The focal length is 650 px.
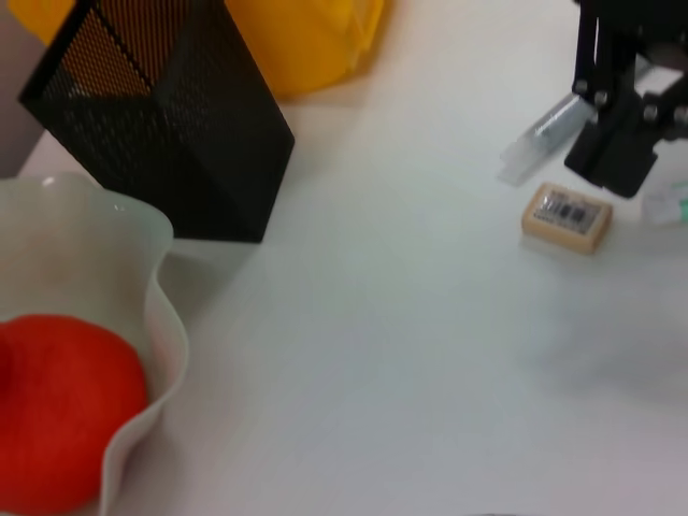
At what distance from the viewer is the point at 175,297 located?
1.122 ft

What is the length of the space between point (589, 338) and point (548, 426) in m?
0.041

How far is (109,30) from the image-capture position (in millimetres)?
324

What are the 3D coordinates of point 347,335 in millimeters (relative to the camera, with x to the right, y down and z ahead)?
(5, 35, 301)

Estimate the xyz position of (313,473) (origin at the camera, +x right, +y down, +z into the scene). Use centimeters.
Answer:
(-0.9, 8.9, 27.3)

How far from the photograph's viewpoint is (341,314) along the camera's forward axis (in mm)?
307

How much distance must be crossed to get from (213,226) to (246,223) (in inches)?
0.86

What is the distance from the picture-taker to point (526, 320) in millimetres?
280

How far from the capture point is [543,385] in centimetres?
26.4

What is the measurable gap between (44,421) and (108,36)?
7.28 inches

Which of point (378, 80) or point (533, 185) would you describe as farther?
point (378, 80)

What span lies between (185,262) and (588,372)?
207mm

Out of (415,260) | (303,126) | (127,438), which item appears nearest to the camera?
(127,438)

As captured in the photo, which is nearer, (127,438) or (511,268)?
(127,438)

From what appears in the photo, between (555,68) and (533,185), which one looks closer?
(533,185)

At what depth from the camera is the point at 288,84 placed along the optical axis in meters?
0.381

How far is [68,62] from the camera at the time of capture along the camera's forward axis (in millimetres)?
302

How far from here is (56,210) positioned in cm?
33.5

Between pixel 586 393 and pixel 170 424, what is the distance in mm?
182

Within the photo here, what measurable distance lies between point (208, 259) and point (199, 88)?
10.0cm

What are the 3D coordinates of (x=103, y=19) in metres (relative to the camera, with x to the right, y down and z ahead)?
(-0.113, -0.117, 0.321)

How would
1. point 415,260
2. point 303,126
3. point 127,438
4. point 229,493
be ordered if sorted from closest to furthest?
point 127,438
point 229,493
point 415,260
point 303,126

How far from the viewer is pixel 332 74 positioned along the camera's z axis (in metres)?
0.362
